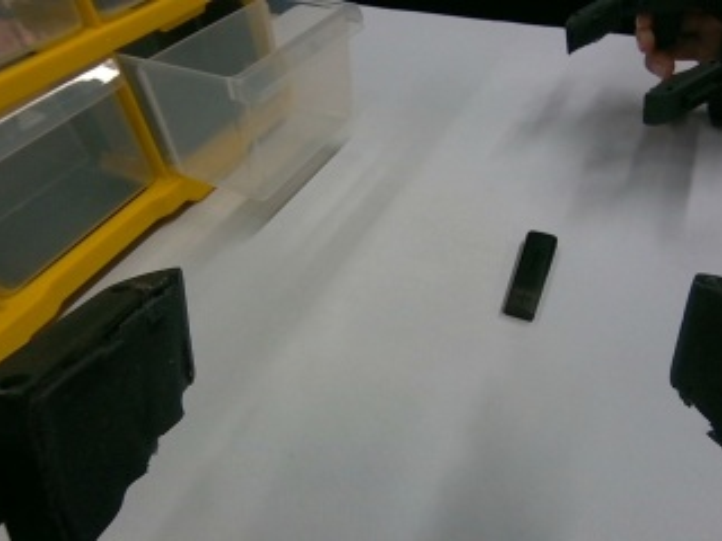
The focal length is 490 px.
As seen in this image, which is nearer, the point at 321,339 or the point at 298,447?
the point at 298,447

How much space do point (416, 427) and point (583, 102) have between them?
1.040ft

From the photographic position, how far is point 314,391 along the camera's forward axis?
0.783 feet

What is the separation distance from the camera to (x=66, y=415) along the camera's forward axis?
62 mm

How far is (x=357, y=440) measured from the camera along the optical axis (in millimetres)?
219

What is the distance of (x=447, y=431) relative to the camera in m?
0.22

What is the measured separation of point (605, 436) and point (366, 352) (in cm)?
11.7

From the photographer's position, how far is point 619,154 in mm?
344

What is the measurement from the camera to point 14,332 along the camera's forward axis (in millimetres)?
258

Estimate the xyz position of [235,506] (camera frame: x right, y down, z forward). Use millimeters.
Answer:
(-52, 98, 205)

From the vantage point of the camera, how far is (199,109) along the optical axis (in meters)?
0.27

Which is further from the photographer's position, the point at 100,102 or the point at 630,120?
the point at 630,120

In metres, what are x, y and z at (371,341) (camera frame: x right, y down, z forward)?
(0.006, 0.037, 0.256)

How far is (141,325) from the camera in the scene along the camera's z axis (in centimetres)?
7.7

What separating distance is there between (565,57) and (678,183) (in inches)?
7.96

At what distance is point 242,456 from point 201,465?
0.02 m

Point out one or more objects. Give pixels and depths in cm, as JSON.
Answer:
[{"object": "block", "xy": [533, 271], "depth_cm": 26.8}]

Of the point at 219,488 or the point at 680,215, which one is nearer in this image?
the point at 219,488
